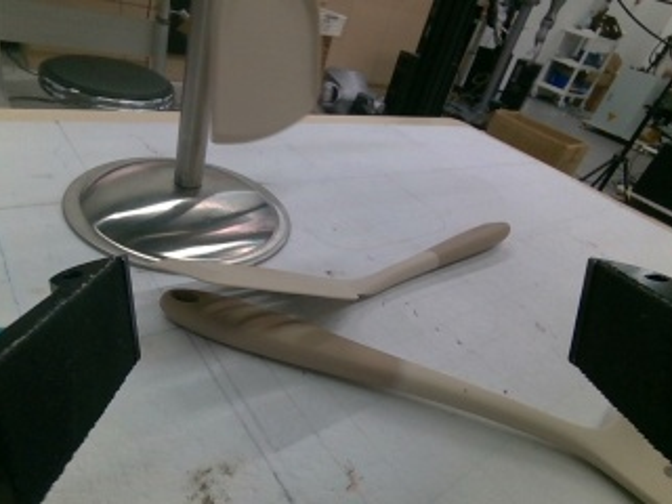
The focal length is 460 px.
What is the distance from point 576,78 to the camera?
167.66 inches

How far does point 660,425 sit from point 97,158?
360 mm

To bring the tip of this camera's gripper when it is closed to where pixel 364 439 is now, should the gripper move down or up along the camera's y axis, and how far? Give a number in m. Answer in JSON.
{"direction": "down", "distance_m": 0.074}

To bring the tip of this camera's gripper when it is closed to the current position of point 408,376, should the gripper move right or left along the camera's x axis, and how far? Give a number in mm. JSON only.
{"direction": "right", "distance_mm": 31}

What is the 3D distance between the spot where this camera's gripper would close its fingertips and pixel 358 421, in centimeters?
11.4

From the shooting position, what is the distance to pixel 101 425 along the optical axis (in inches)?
6.62

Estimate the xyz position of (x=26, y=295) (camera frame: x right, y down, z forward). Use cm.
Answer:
(-14.8, 2.1, 20.8)

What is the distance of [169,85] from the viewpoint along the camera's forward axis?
3.943 ft

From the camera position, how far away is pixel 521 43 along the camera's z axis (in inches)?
145.46

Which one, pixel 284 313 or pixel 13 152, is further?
pixel 13 152

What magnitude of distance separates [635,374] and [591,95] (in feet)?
16.07

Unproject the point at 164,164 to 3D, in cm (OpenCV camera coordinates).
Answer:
(-12.9, -6.6, 33.6)

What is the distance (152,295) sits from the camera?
0.23m

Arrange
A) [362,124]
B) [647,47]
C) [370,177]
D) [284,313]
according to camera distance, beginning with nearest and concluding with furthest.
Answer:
[284,313] < [370,177] < [362,124] < [647,47]

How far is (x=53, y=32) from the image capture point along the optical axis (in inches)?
63.13

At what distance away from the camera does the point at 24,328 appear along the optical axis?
0.06 m

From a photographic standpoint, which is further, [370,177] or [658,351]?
[370,177]

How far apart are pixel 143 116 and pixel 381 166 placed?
23.9cm

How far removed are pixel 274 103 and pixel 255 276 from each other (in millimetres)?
116

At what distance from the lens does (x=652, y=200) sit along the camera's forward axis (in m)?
2.85

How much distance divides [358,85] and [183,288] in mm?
2541

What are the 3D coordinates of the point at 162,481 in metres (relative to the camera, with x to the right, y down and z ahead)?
(-0.062, 0.082, 0.158)

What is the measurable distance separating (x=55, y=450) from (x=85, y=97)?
1145 mm

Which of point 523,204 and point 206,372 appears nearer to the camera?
point 206,372

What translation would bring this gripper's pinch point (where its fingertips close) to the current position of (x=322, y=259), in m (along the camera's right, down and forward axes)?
(-0.012, -0.002, 0.193)

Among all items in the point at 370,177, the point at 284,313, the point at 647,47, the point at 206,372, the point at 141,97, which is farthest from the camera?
the point at 647,47

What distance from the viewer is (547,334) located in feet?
1.01
